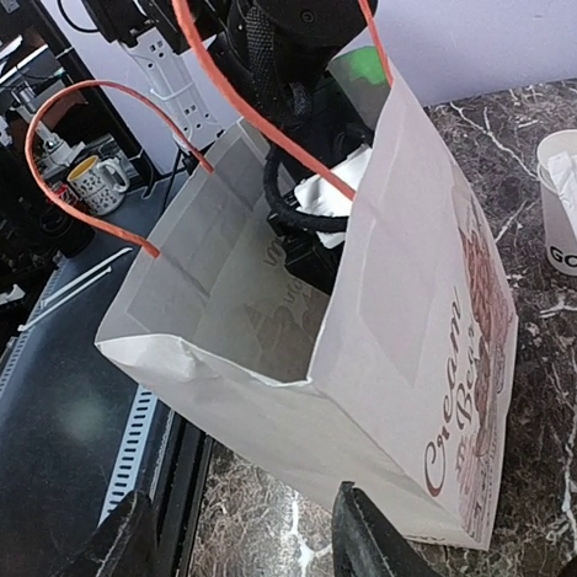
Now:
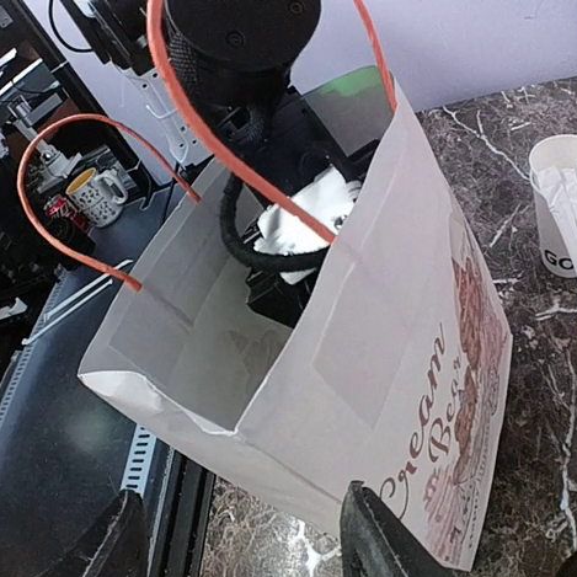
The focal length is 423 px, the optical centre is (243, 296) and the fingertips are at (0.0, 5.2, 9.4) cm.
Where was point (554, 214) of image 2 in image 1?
[563, 202]
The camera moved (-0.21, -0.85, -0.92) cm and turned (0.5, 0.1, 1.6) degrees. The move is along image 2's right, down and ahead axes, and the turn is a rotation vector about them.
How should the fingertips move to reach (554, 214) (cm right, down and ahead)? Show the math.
Match in image 1: (563, 202)
Lens distortion: too large to triangulate
Depth by eye: about 18.9 cm
Right of the camera: about 17.4 cm
Down from the camera: about -4.6 cm
Offset = (right, down, depth) - fingertips = (17.4, -4.6, 18.9) - (0.0, 5.2, 9.4) = (17.4, -9.8, 9.5) cm
Is that point where the fingertips would close? no
